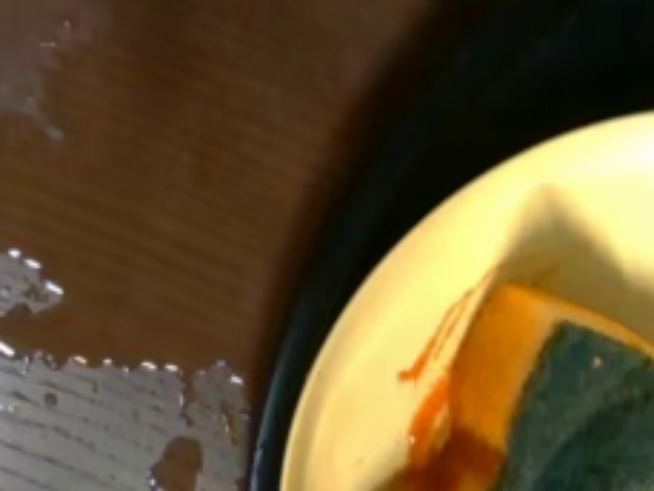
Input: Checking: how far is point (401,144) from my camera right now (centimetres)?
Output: 21.5 cm
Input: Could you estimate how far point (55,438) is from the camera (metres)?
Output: 0.230 m
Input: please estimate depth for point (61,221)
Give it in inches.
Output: 8.7 in
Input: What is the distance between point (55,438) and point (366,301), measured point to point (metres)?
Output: 0.087 m
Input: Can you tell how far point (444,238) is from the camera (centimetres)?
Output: 22.3 cm
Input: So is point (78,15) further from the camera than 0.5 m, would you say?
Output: no
